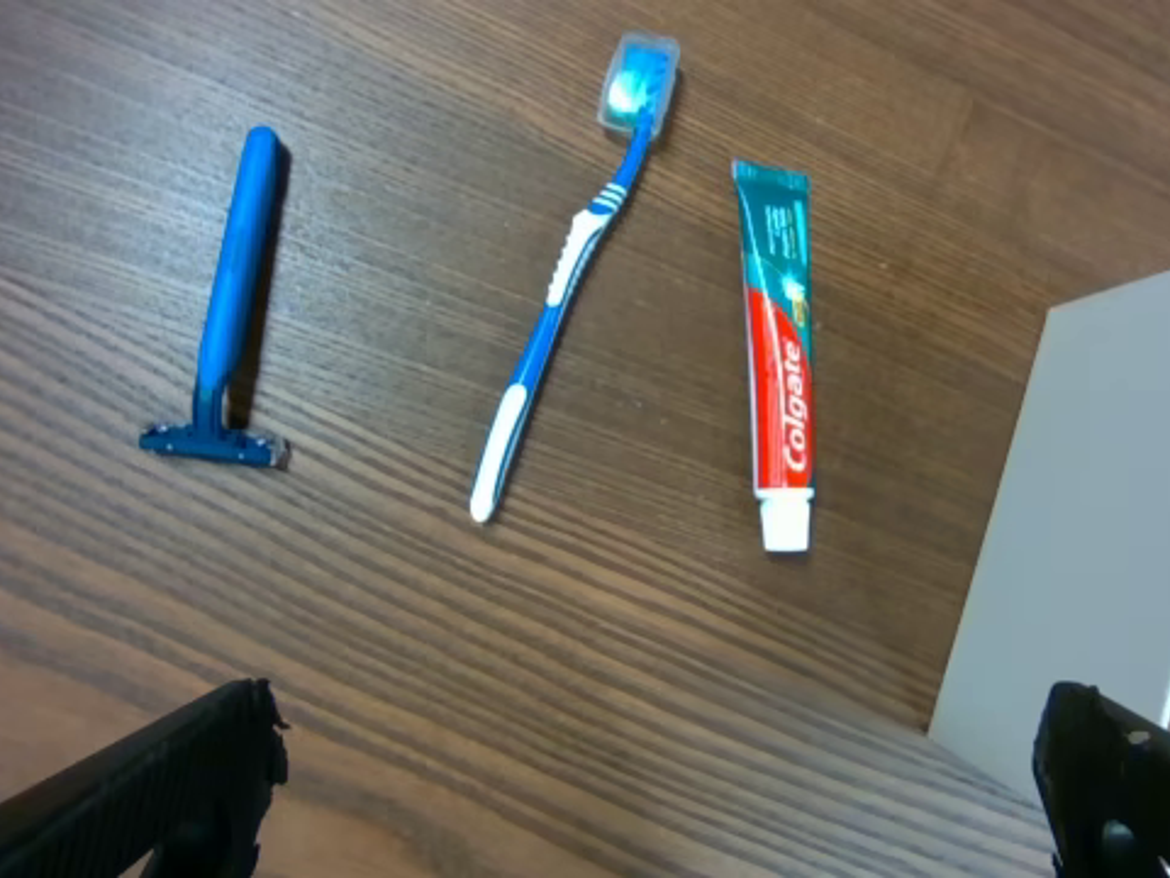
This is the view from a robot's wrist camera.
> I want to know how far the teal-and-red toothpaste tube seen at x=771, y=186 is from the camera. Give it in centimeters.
29.5 cm
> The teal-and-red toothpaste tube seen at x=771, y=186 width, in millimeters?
23 mm
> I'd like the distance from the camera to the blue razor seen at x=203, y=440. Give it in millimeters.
255 mm
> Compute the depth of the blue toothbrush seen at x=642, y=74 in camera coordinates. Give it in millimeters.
286 mm
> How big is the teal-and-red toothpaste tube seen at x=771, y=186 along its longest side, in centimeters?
14.2 cm
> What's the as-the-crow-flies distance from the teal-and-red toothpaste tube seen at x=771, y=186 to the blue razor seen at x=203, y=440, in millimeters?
215 mm
